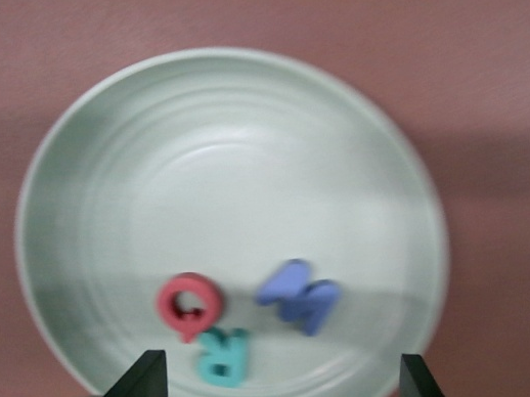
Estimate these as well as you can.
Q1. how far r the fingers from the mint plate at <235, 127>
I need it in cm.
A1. about 11.4 cm

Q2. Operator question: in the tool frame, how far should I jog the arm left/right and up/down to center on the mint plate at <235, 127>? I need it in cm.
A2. left 2.5 cm, up 10.6 cm

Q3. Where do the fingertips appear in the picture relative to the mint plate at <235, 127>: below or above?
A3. below

